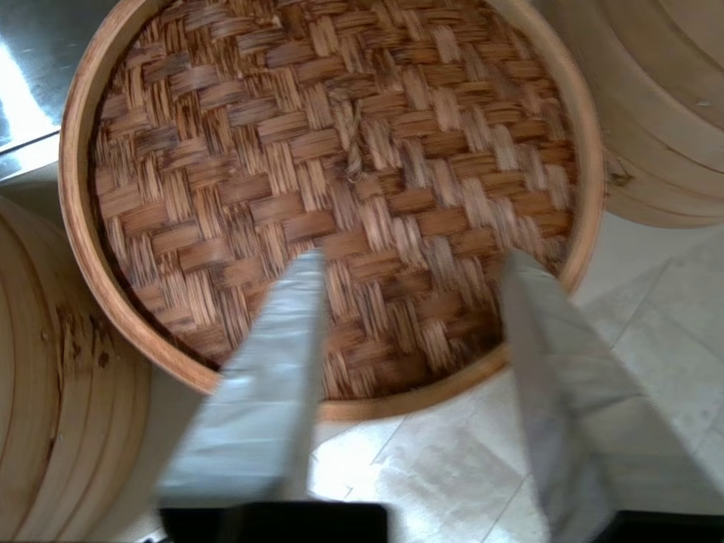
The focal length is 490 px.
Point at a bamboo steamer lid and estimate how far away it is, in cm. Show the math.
Position in the image: (366, 129)
Opposite edges: (64, 209), (600, 209)
Size in pixels = 600 − 64 = 536 px
Physical size ≈ 26.0 cm
Distance = focal length × physical size ÷ size in pixels = 490 × 26.0 ÷ 536 = 23.8 cm
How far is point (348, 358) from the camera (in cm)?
23.1
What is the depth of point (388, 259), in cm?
23.7
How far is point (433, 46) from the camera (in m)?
0.259
